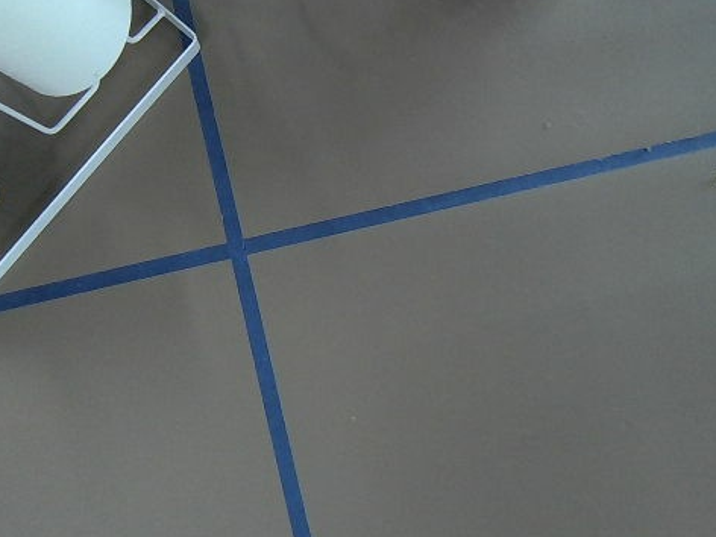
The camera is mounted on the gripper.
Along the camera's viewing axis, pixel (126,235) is 16.4 in out.
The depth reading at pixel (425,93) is 17.3 in.
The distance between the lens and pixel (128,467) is 16.0 in.
